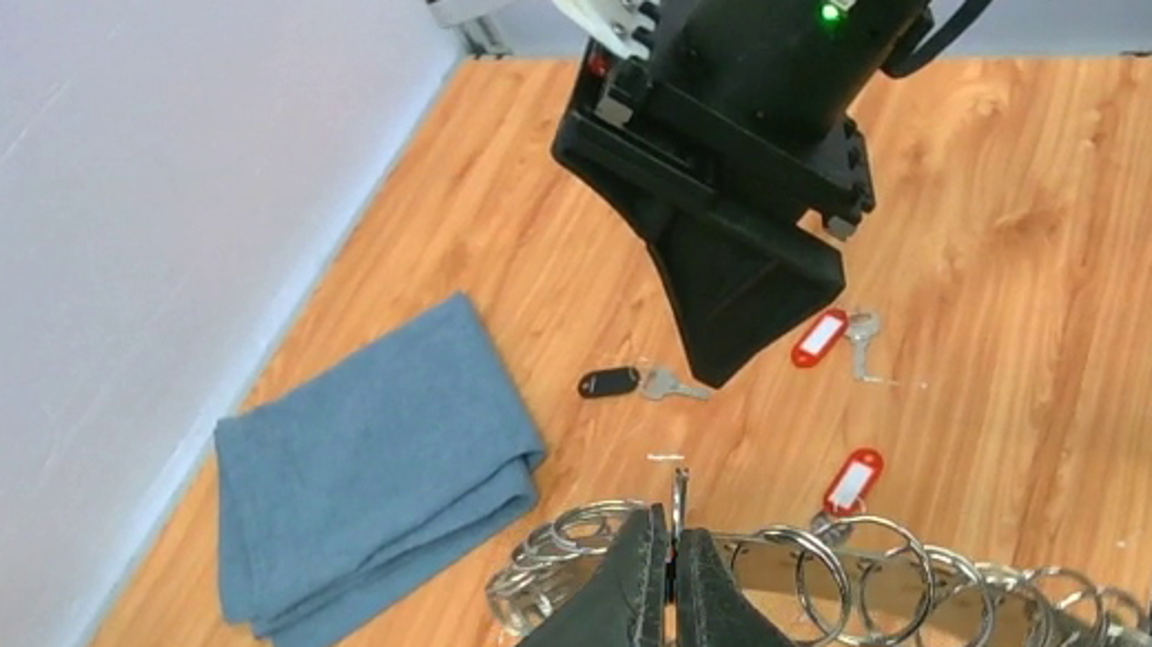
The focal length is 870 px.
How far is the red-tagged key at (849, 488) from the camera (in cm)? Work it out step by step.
Real span ≈ 4.7 cm
Edges: (835, 514), (872, 449)
Apparent span = √((872 - 835)² + (514 - 449)²) = 75 px
Distance from the camera = focal length × real span / apparent span = 870 × 4.7 / 75 = 54.5 cm
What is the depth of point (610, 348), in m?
0.638
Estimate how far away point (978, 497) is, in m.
0.492
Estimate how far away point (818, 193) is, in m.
0.259
